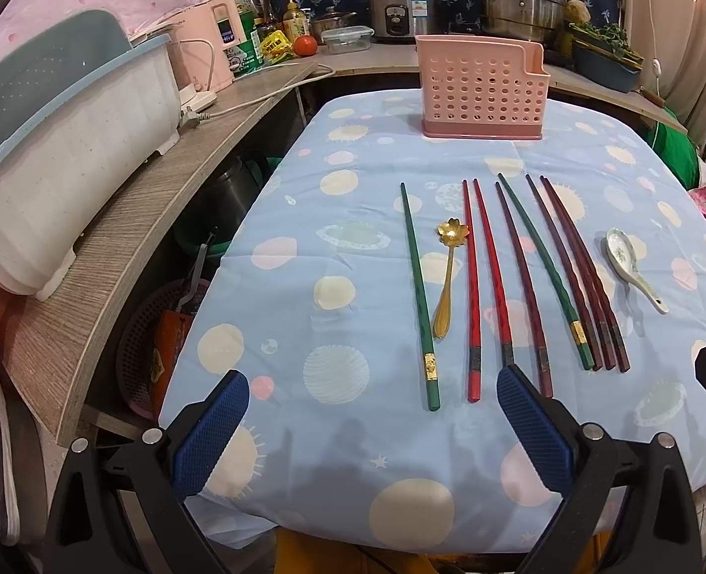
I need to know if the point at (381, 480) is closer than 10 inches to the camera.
yes
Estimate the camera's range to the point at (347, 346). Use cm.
22.2 centimetres
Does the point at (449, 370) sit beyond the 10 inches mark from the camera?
no
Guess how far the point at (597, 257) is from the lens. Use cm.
22.3 centimetres
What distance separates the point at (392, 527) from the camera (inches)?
5.6 inches
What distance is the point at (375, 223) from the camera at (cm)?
29.3 centimetres
